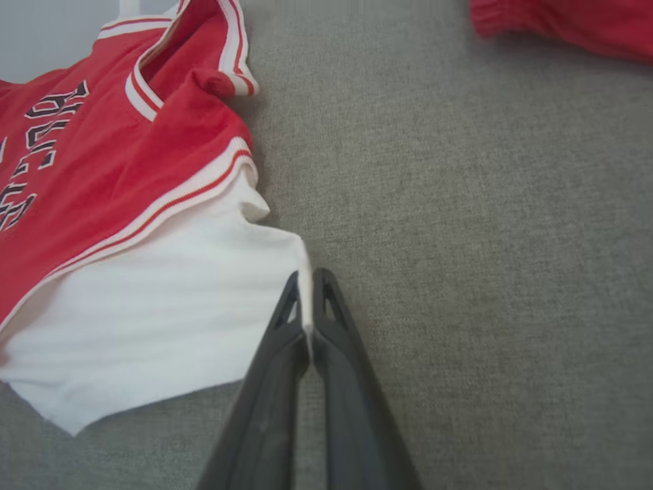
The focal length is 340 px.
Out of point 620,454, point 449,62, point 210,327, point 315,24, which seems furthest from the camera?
point 315,24

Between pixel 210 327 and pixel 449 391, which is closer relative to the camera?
pixel 449 391

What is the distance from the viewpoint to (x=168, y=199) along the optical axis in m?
0.16

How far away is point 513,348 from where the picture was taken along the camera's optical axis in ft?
0.33

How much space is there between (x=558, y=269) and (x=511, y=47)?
115 mm

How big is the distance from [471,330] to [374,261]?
4.1 centimetres

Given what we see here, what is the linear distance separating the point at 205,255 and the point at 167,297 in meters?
0.02

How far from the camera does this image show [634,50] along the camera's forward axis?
131 mm

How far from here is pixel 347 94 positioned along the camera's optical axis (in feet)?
0.58

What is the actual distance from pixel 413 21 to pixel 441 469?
21.9 centimetres

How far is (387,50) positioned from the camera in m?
0.19

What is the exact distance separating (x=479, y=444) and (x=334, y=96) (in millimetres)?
166

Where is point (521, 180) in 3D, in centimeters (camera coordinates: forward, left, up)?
(12.7, -7.2, 2.4)

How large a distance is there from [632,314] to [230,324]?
0.13 metres

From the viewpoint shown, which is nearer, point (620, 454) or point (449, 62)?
point (620, 454)

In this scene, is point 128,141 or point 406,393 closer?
point 406,393

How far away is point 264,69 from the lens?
21.5 centimetres

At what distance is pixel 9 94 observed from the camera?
0.977 feet

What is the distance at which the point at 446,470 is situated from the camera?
0.09m

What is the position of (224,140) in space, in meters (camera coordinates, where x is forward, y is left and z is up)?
(0.173, 0.052, 0.053)

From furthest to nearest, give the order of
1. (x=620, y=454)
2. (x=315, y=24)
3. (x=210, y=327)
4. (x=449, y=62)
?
(x=315, y=24), (x=449, y=62), (x=210, y=327), (x=620, y=454)

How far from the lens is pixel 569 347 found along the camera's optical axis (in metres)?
0.10

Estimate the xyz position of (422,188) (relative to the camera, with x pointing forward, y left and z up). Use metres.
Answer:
(0.137, -0.038, 0.022)
